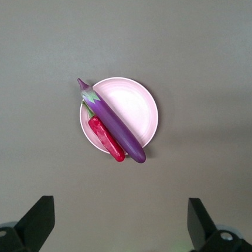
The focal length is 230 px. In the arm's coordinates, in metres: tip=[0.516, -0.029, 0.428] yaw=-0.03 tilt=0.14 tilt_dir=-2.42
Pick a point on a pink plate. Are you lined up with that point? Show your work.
Pink plate: pixel (132, 103)
Going straight down, the gripper lands at: (147, 120)
Gap right in the picture ≈ -0.038 m
Gap up in the picture ≈ 0.042 m
Picture right, in the arm's axes = (cos(yaw), sin(yaw)) = (cos(-0.03), sin(-0.03)) = (1.000, -0.030)
Picture up, in the arm's axes = (-sin(yaw), cos(yaw)) = (0.030, 1.000)
Move = gap right · picture right + gap up · picture up = -0.038 · (1.000, -0.030) + 0.042 · (0.030, 1.000) = (-0.037, 0.043) m
Target = tip + move = (0.516, -0.029) + (-0.037, 0.043) = (0.479, 0.014) m
Length of the move = √((-0.037)² + 0.043²) = 0.057 m
Lined up (within 0.02 m)? 0.057 ≥ 0.02, so no
